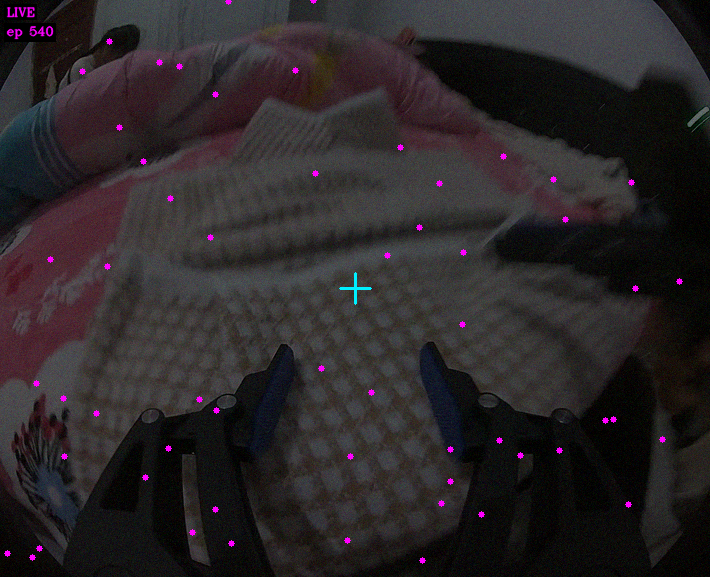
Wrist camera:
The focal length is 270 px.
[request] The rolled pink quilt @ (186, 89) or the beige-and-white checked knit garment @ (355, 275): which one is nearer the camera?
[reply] Of the rolled pink quilt @ (186, 89) and the beige-and-white checked knit garment @ (355, 275), nearest the camera position is the beige-and-white checked knit garment.
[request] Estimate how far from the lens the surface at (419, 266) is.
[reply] Looking through the camera, the surface at (419, 266) is about 0.166 m away.
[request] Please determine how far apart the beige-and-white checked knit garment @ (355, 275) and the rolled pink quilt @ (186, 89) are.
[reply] The beige-and-white checked knit garment @ (355, 275) and the rolled pink quilt @ (186, 89) sit about 0.560 m from each other.
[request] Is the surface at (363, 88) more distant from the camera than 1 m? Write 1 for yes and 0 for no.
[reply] 0
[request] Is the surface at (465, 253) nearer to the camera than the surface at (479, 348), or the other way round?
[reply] Of the surface at (479, 348) and the surface at (465, 253), the camera is closer to the surface at (479, 348).
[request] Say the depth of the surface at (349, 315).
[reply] In camera coordinates, the surface at (349, 315) has a depth of 0.139 m.
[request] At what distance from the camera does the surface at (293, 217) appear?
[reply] The estimated depth of the surface at (293, 217) from the camera is 0.199 m.
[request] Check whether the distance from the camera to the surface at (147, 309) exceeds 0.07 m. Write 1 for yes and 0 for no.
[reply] 1
